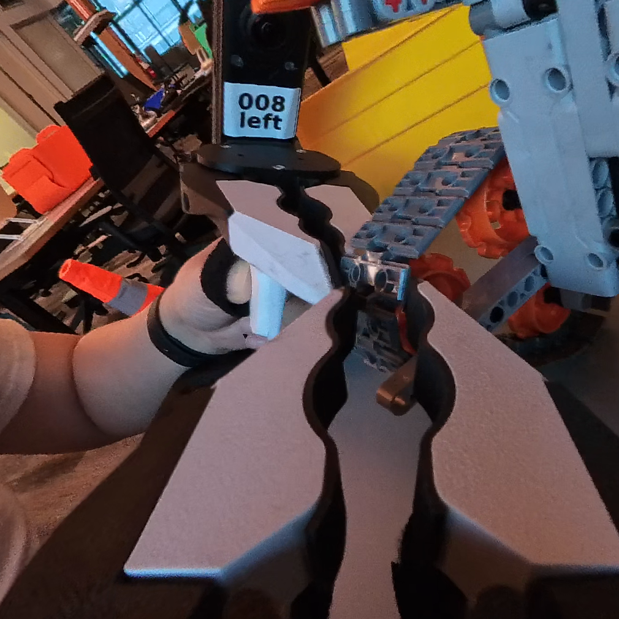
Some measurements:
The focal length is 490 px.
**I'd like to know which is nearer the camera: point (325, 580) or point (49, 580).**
point (49, 580)

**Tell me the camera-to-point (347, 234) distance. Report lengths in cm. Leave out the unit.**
19

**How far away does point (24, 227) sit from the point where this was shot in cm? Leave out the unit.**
280

